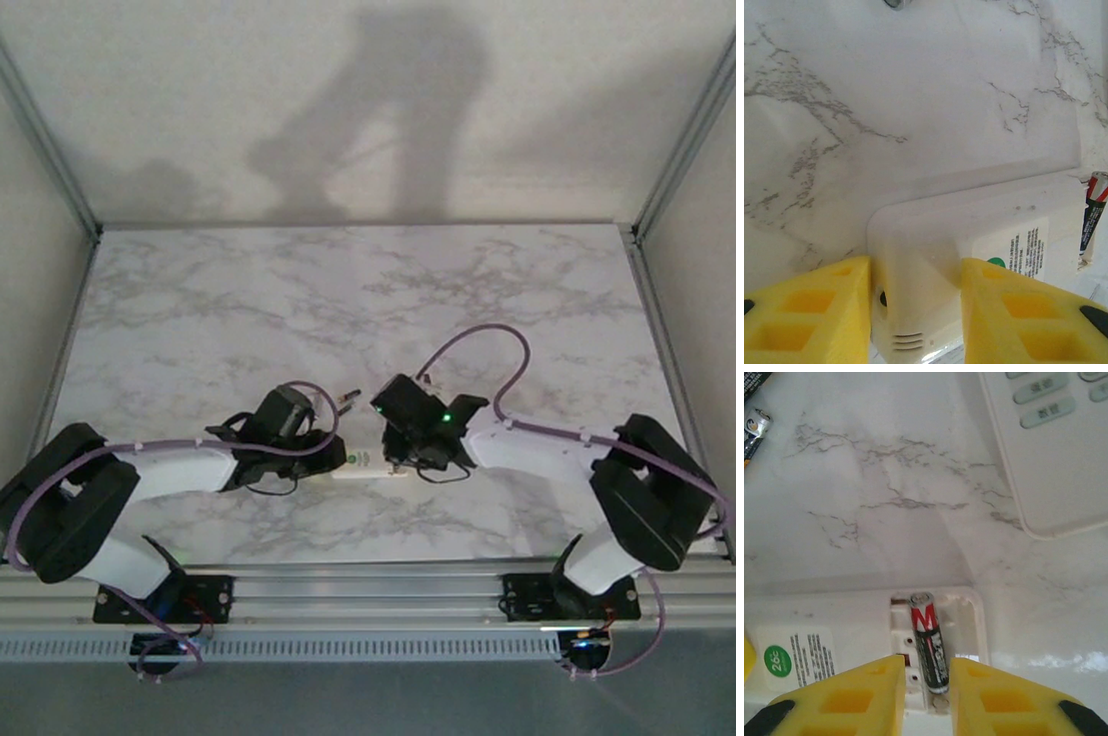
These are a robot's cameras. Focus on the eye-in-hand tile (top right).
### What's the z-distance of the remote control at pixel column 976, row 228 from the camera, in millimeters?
93mm

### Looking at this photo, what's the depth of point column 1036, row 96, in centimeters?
12.8cm

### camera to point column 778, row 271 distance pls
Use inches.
3.0in

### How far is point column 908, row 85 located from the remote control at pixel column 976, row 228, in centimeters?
4.9cm

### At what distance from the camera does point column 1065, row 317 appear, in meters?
0.062m

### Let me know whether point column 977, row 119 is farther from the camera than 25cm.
no

